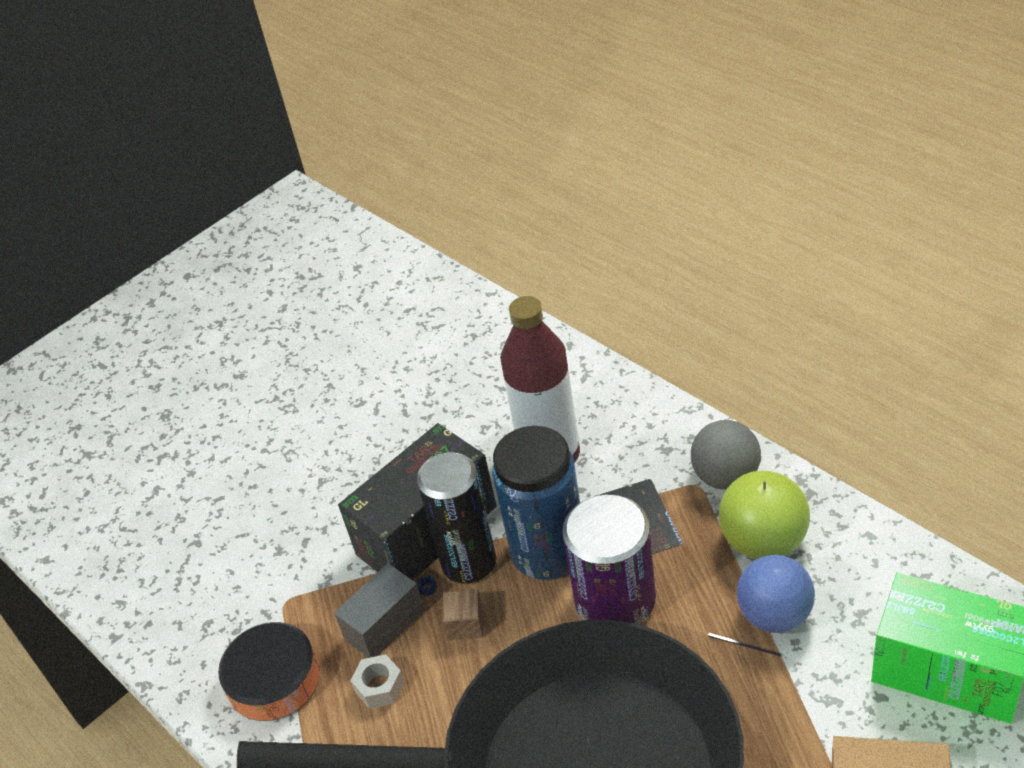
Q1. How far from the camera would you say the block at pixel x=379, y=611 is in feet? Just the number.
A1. 3.9

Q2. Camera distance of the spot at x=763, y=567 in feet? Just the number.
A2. 3.8

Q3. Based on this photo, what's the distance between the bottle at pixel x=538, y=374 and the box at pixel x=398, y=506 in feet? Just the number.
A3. 0.6

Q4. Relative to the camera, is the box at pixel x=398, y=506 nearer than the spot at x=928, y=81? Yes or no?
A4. Yes.

